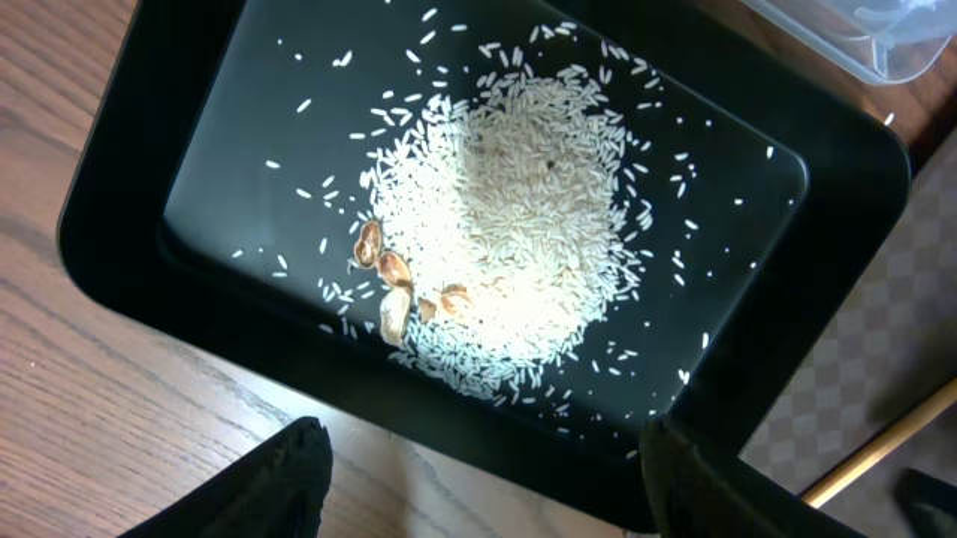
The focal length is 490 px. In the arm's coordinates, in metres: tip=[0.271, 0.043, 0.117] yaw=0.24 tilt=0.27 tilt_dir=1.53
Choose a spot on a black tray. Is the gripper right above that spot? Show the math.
Black tray: at (151, 232)
Where the gripper would land: (458, 292)
Offset right in the picture ≈ -0.130 m
Offset up in the picture ≈ 0.026 m
Picture right, in the arm's axes = (cos(yaw), sin(yaw)) = (cos(0.24), sin(0.24)) = (0.971, 0.238)
Picture up, in the arm's axes = (-sin(yaw), cos(yaw)) = (-0.238, 0.971)
Move = offset right × picture right + offset up × picture up = -0.130 × (0.971, 0.238) + 0.026 × (-0.238, 0.971) = (-0.132, -0.006) m
Target = tip + move = (0.271, 0.043) + (-0.132, -0.006) = (0.139, 0.037) m
Length of the move = √((-0.132)² + (-0.006)²) = 0.132 m
Lined up (within 0.02 m)? 0.132 ≥ 0.02, so no
